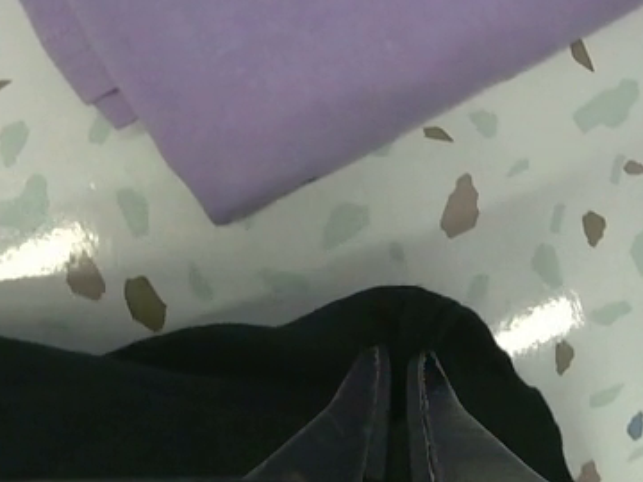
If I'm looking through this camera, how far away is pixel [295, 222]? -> 24.9 centimetres.
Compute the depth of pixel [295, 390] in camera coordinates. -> 24.1 centimetres.
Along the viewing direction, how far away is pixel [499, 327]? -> 25.0 centimetres.
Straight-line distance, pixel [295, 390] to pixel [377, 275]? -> 4.9 centimetres.
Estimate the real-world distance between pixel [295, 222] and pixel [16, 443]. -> 11.9 centimetres.
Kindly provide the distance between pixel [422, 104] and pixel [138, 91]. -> 8.4 centimetres.
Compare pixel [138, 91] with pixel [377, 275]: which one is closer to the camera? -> Pixel [138, 91].
